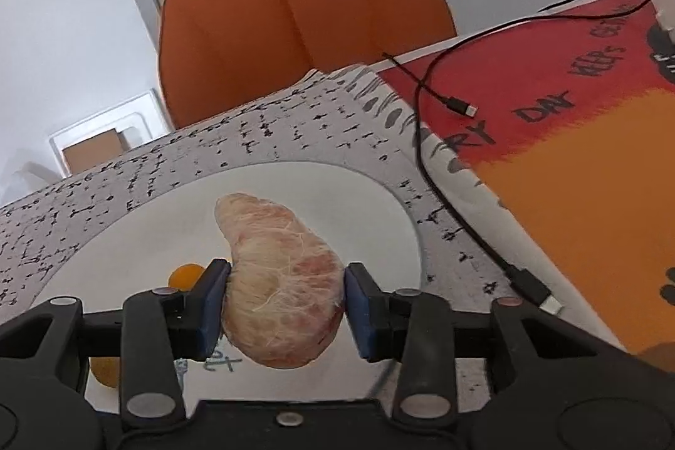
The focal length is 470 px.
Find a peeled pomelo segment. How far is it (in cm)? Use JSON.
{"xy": [280, 285], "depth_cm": 11.7}
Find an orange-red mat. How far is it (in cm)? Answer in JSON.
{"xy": [622, 172], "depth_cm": 22.3}
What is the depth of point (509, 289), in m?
0.18
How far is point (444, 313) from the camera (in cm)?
8.6
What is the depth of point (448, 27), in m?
0.71
